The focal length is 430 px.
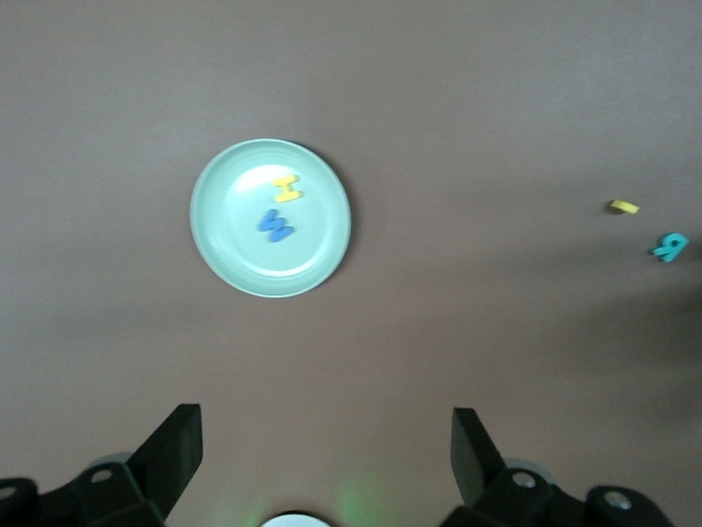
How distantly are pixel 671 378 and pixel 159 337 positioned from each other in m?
0.720

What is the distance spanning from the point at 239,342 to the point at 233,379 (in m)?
0.062

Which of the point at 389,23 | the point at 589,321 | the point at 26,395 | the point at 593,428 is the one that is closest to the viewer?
the point at 389,23

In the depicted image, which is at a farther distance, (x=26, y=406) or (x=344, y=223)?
(x=26, y=406)

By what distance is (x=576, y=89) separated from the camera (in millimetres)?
493

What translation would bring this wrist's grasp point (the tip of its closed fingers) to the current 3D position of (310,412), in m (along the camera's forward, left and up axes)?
(0.462, 0.054, -0.150)

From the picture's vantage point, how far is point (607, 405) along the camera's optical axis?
1.954 feet

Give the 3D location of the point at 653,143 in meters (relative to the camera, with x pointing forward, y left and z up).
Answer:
(0.503, -0.357, 0.149)

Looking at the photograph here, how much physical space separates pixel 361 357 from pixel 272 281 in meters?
0.163

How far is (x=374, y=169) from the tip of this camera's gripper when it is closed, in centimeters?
41.2

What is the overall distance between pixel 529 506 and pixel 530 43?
524mm

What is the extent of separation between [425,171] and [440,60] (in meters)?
0.128

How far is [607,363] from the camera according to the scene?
1.902 feet

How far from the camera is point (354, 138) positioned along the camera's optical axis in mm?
522

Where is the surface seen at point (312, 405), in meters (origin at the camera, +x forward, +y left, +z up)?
(0.623, 0.062, -0.201)

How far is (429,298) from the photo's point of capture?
0.570m

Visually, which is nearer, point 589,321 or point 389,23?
point 389,23

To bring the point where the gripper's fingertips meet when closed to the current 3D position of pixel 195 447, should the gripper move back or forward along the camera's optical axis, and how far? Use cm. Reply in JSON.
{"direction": "back", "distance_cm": 1.8}

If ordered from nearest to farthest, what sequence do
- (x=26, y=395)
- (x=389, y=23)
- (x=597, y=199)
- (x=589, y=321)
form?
(x=389, y=23)
(x=597, y=199)
(x=589, y=321)
(x=26, y=395)

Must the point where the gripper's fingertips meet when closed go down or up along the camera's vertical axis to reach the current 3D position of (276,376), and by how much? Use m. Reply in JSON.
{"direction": "down", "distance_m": 0.093}

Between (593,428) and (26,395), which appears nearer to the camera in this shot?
(593,428)

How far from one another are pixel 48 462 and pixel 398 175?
27.98 inches

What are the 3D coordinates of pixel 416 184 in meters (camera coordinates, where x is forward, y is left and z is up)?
(0.532, -0.077, 0.104)

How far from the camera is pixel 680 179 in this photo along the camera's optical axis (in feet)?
1.680

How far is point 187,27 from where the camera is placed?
1.643 ft

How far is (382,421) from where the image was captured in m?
0.622

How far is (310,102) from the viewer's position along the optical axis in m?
0.514
